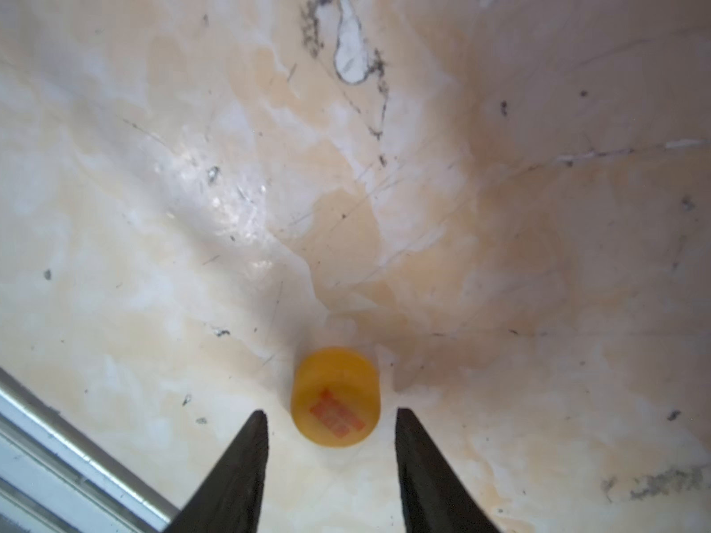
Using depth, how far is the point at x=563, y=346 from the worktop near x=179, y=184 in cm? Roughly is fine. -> ~13 centimetres.
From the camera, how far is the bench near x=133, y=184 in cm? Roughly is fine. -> ~8 centimetres.
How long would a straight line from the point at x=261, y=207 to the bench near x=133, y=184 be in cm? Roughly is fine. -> ~4 centimetres.
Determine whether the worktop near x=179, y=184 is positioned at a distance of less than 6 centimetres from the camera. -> Nope.
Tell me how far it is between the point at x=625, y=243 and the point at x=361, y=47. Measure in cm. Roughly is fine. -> ~9 centimetres.
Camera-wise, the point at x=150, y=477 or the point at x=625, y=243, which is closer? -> The point at x=625, y=243.
